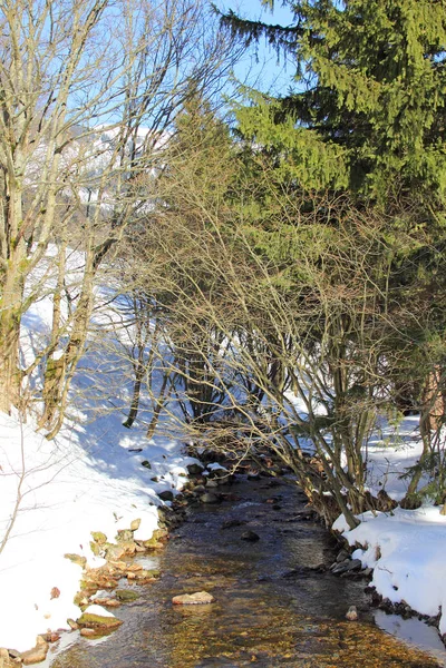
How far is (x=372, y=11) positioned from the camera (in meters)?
9.73

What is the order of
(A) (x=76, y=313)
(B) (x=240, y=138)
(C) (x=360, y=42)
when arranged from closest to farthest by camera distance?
(C) (x=360, y=42) < (B) (x=240, y=138) < (A) (x=76, y=313)

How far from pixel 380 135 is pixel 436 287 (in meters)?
2.48

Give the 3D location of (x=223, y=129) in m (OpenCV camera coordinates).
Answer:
(0.01, -5.19, 16.47)

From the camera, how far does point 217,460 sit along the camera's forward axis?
18.5 meters

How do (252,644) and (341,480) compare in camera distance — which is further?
(341,480)

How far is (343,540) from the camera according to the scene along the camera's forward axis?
11.1m

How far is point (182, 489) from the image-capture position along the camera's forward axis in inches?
611

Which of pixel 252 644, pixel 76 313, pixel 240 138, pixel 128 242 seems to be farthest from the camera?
pixel 128 242

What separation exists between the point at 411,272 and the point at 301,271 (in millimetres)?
1778

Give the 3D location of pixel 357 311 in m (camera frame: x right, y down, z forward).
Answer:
(2.23, -0.38, 10.77)

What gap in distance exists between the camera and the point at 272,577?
9797 mm

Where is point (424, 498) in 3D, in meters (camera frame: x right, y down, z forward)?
(3.09, 2.52, 9.96)

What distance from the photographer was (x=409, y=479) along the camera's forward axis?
484 inches

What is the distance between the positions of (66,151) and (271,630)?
12.3 meters

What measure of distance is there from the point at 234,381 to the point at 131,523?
123 inches

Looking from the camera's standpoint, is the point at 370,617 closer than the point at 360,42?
Yes

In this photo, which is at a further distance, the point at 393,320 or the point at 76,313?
the point at 76,313

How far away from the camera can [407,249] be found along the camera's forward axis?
10.1m

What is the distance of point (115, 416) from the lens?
1877 centimetres

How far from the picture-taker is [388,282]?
1061 cm

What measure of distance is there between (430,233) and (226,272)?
3776mm

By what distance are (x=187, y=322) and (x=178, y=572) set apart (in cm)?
551
